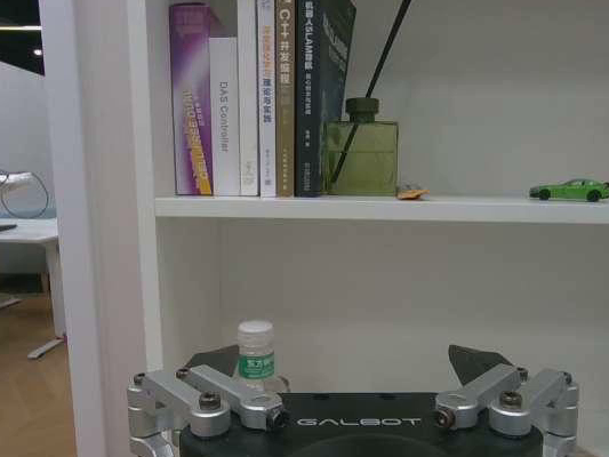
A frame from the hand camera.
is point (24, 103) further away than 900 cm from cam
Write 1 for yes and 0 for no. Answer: 0
